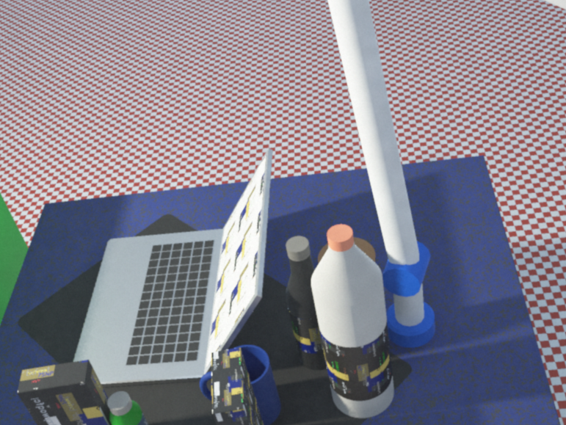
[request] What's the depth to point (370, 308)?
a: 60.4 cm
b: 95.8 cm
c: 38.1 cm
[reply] b: 95.8 cm
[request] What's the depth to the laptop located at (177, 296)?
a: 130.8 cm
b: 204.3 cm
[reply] a: 130.8 cm
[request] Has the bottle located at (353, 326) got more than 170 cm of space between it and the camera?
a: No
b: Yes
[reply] a: No
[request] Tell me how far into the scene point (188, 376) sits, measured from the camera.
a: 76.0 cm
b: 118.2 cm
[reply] b: 118.2 cm
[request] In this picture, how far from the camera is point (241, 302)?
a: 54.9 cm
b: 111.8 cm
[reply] b: 111.8 cm
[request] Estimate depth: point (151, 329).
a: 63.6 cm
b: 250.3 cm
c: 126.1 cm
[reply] c: 126.1 cm
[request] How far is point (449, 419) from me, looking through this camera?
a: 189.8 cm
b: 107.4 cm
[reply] b: 107.4 cm
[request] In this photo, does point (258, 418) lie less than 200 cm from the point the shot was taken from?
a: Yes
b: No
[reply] a: Yes
